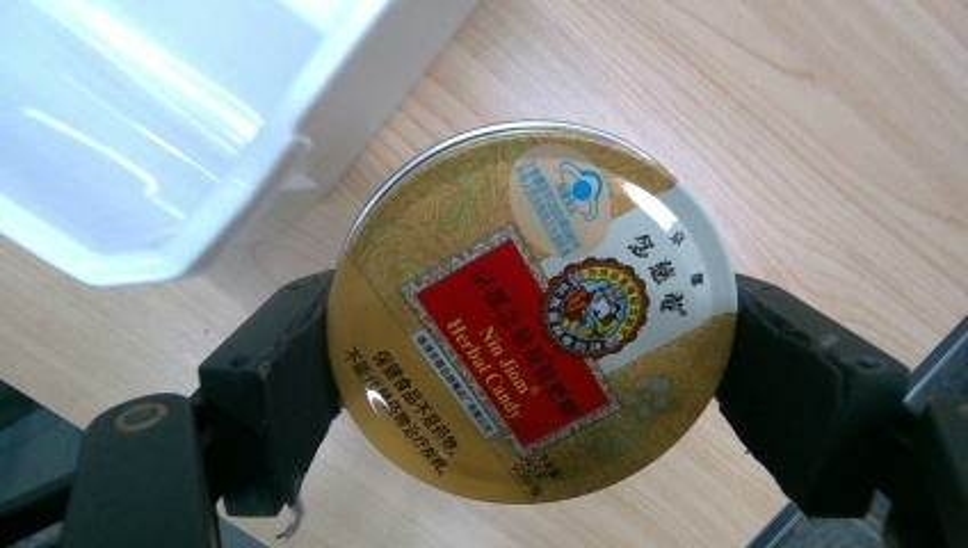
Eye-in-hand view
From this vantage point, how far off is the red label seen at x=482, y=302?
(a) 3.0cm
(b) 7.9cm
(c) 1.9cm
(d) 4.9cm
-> (b) 7.9cm
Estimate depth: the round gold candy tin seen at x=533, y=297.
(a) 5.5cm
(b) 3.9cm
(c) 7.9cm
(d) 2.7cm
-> (c) 7.9cm
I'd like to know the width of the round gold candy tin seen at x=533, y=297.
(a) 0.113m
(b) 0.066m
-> (b) 0.066m
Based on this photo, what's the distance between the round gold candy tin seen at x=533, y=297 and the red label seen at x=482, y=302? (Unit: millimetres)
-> 8mm
